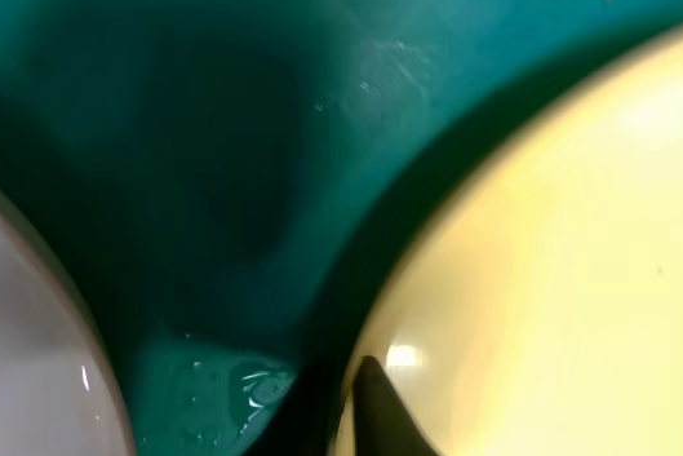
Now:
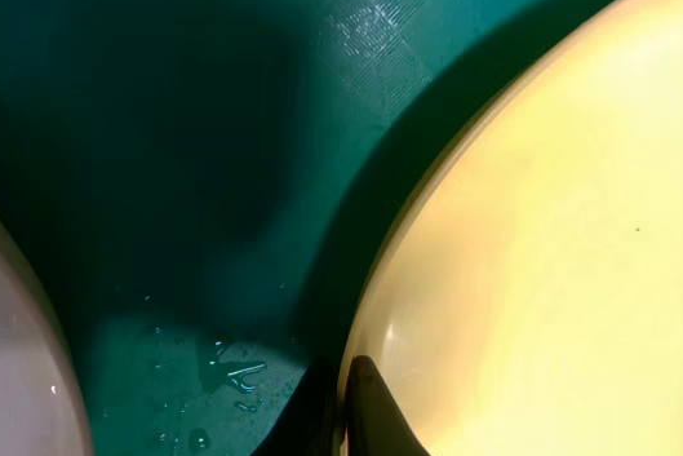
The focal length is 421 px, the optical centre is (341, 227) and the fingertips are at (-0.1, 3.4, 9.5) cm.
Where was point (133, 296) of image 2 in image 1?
[163, 316]
